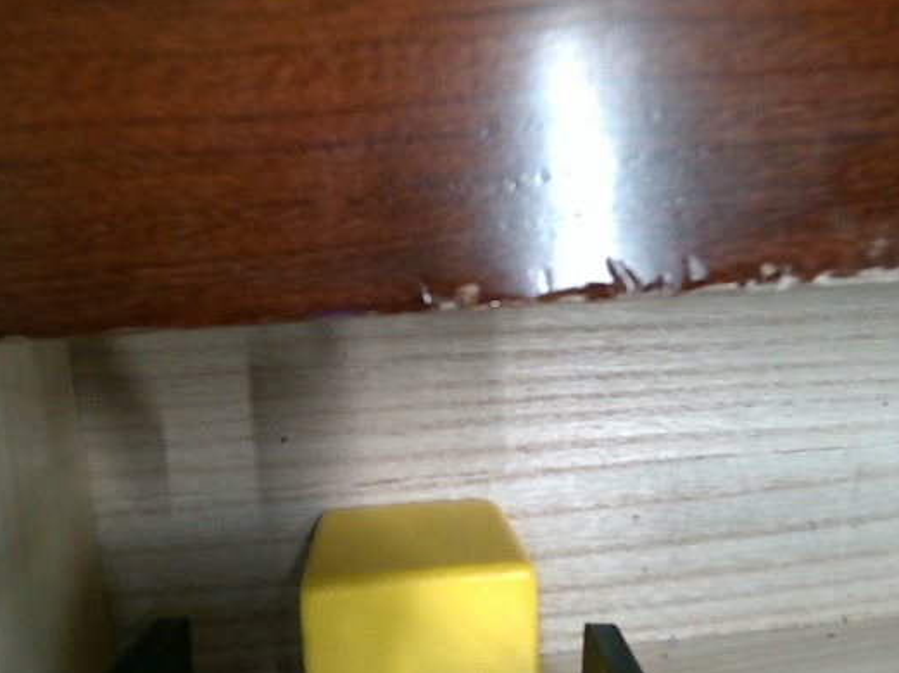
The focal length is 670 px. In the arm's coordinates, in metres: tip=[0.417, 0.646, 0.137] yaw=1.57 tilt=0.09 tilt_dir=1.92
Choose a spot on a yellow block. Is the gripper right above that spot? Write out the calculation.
Yellow block: pixel (420, 644)
Where the gripper would land: (393, 639)
Error right in the image ≈ 0.005 m
Error up in the image ≈ 0.009 m
Image right, in the arm's axes = (cos(yaw), sin(yaw)) = (cos(1.57), sin(1.57)) = (0.001, 1.000)
Image up, in the arm's axes = (-sin(yaw), cos(yaw)) = (-1.000, 0.001)
Move = error right × image right + error up × image up = 0.005 × (0.001, 1.000) + 0.009 × (-1.000, 0.001) = (-0.009, 0.005) m
Goal = tip + move = (0.417, 0.646) + (-0.009, 0.005) = (0.408, 0.651) m
Distance to move = √((-0.009)² + 0.005²) = 0.010 m
Lined up (within 0.02 m)? 0.010 < 0.02, so yes
